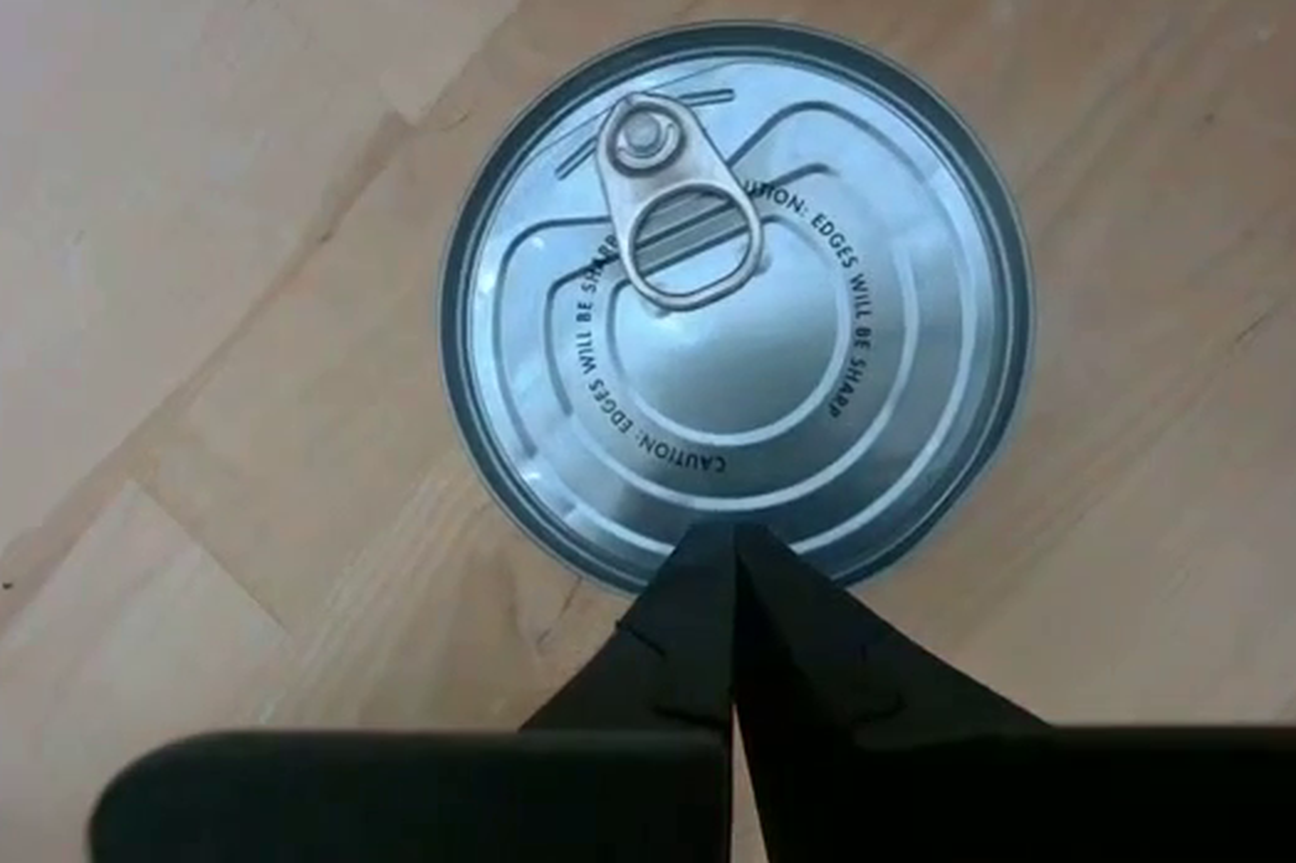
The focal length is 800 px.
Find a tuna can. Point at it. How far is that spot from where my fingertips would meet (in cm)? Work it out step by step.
Where the fingertips would meet: at (716, 566), depth ≈ 11.0 cm
Tuna can: at (738, 320), depth ≈ 12.1 cm
Ahead = object depth − fingertip depth = 12.1 − 11.0 = 1.1 cm
Right of the fingertips ≈ 0.4 cm
Down from the fingertips ≈ -3.5 cm
Distance = √(ahead² + right² + down²) = √(1.1² + 0.4² + (-3.5)²) = 3.7 cm
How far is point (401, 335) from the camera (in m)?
0.154
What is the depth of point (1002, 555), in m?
0.140
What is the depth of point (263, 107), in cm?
15.6
